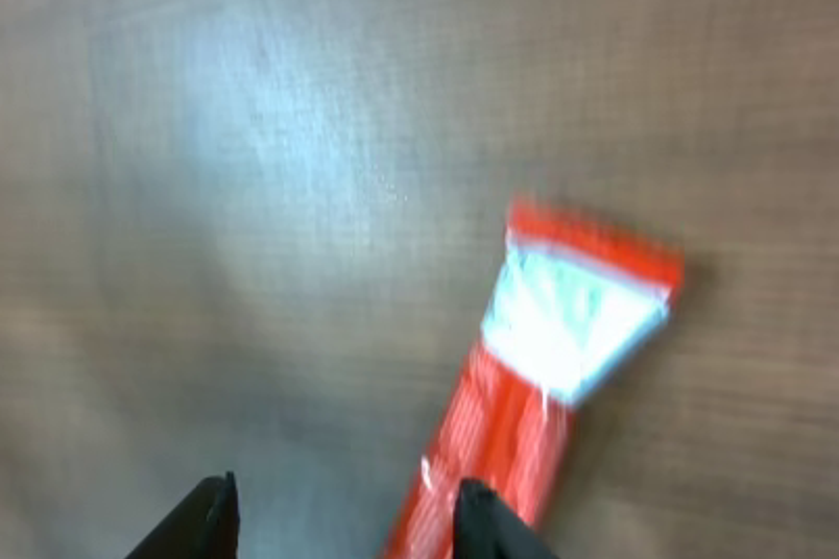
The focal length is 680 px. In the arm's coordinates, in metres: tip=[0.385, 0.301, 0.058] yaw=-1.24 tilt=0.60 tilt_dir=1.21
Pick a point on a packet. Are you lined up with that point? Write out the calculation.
Packet: at (543, 389)
Where the gripper would land, going straight down: (470, 409)
Error right in the image ≈ 0.015 m
Error up in the image ≈ 0.007 m
Image right, in the arm's axes = (cos(yaw), sin(yaw)) = (cos(-1.24), sin(-1.24)) = (0.325, -0.946)
Image up, in the arm's axes = (-sin(yaw), cos(yaw)) = (0.946, 0.325)
Move = error right · image right + error up · image up = 0.015 · (0.325, -0.946) + 0.007 · (0.946, 0.325) = (0.011, -0.012) m
New position = tip + move = (0.385, 0.301) + (0.011, -0.012) = (0.396, 0.289) m
Distance to move = √(0.011² + (-0.012)²) = 0.016 m
Lined up (within 0.02 m)? 0.016 < 0.02, so yes
